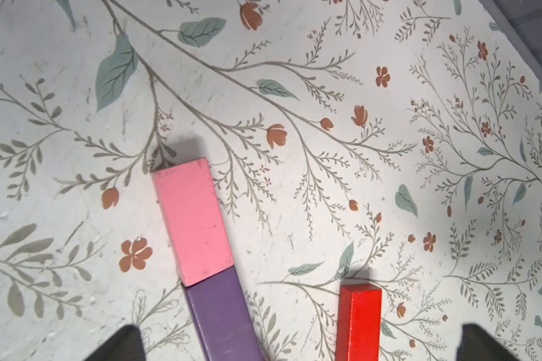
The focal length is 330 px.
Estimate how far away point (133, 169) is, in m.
0.175
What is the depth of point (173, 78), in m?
0.187
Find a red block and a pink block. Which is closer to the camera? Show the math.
Red block: at (358, 308), depth: about 23.0 cm
Pink block: at (186, 192), depth: about 17.5 cm
Comparison: 17.5 < 23.0
Closer to the camera: pink block
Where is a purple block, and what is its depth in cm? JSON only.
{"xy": [215, 296], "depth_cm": 18.1}
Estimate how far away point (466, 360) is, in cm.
9.1
